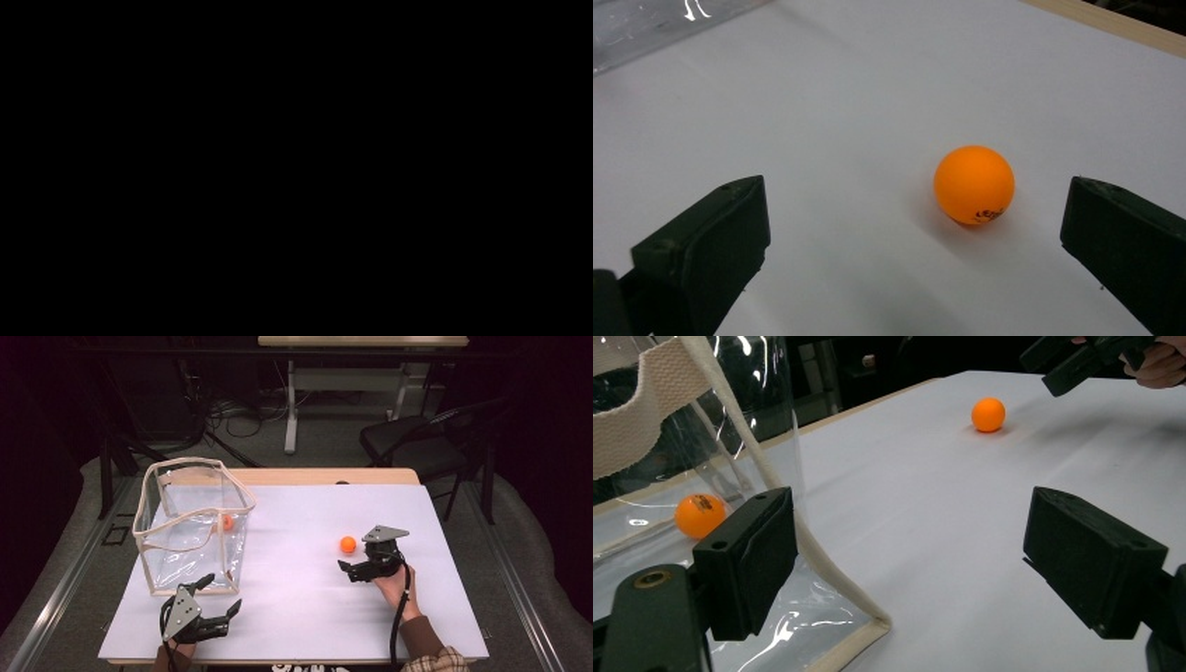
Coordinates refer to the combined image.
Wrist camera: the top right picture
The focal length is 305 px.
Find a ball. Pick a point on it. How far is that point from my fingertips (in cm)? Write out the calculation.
Where the fingertips would meet: at (912, 185), depth ≈ 11.2 cm
Ball: at (974, 184), depth ≈ 13.8 cm
Ahead = object depth - fingertip depth = 13.8 - 11.2 = 2.6 cm
Right of the fingertips ≈ 3.0 cm
Down from the fingertips ≈ 0.1 cm
Distance = sqrt(ahead^2 + right^2 + down^2) = sqrt(2.6^2 + 3.0^2 + 0.1^2) = 4.0 cm
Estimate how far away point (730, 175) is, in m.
0.181
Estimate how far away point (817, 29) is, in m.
0.271
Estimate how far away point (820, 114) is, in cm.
21.1
